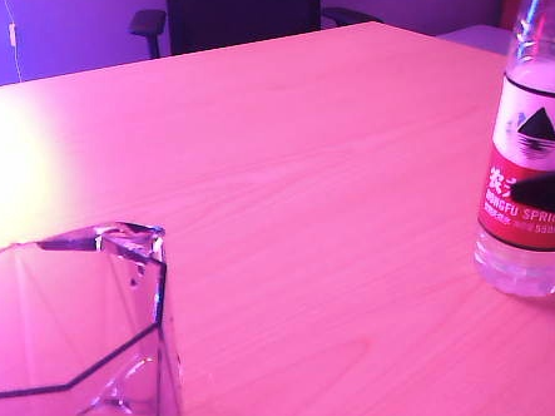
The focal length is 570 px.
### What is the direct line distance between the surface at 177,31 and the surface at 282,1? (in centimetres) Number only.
35.4

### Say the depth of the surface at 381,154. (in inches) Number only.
20.9

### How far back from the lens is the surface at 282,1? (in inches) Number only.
75.8

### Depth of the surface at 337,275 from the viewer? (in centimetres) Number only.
36.6

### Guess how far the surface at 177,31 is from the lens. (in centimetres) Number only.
190.6

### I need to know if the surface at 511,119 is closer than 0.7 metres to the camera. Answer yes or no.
Yes

